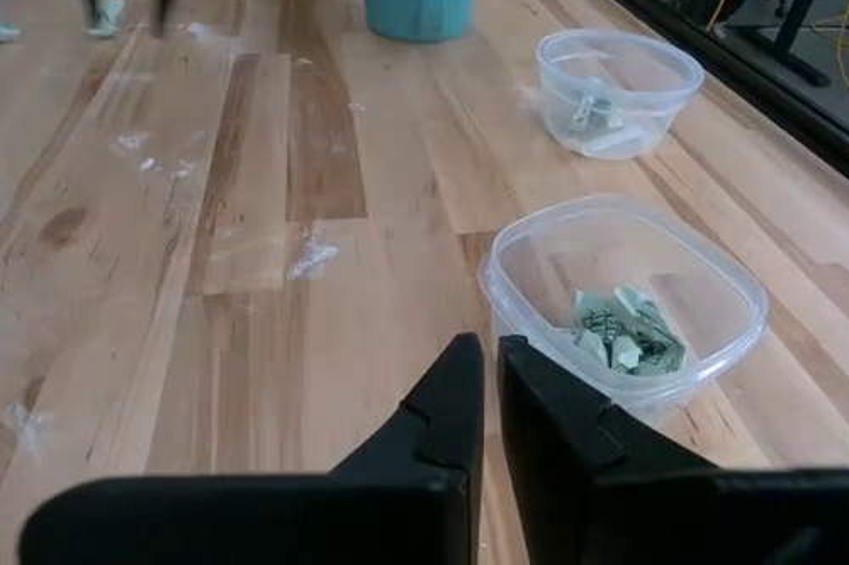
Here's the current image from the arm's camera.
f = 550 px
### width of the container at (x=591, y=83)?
9cm

